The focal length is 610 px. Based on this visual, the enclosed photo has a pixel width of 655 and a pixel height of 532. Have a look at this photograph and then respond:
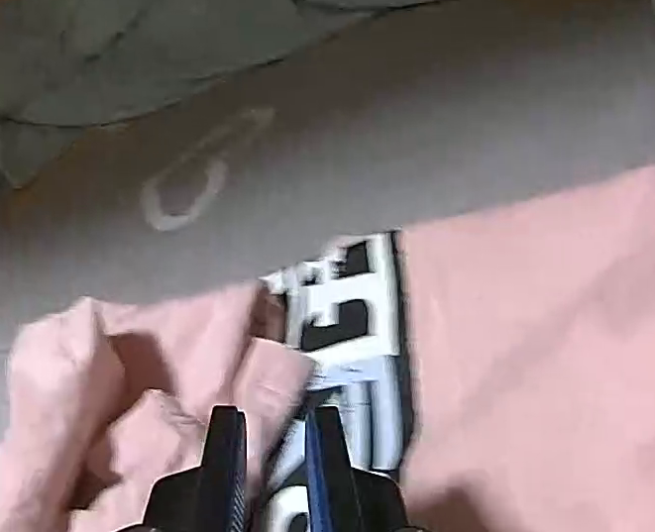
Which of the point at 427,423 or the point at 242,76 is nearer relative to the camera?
the point at 427,423

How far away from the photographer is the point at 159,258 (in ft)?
1.189

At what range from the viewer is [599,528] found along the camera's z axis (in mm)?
126

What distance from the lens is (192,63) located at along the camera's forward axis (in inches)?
22.55

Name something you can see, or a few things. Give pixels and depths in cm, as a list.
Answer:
- pink shirt (602, 391): 14.9 cm

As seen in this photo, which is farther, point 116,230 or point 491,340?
point 116,230

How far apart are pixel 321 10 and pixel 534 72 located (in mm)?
248

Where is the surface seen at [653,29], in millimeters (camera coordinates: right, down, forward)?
(182, -129, 284)

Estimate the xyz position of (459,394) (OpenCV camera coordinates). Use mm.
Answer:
(40, 39, 181)

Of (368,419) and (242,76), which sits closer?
(368,419)

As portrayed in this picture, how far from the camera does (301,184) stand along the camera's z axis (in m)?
0.343

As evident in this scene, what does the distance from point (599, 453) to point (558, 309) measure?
0.177ft

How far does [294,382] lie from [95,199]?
0.363 meters

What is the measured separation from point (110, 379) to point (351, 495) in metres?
0.135

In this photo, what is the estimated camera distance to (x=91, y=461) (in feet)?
0.619

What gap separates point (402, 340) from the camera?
0.204m

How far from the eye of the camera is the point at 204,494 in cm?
9.1

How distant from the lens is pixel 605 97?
0.865 feet
